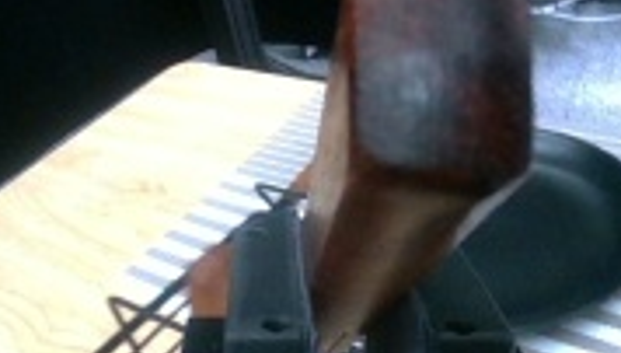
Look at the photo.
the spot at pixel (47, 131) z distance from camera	118 cm
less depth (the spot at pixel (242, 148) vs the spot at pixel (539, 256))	the spot at pixel (539, 256)
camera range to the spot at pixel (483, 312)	8 cm
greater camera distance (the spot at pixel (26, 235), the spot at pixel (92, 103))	the spot at pixel (92, 103)
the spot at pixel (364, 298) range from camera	8 cm
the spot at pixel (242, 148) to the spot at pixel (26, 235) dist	20 cm
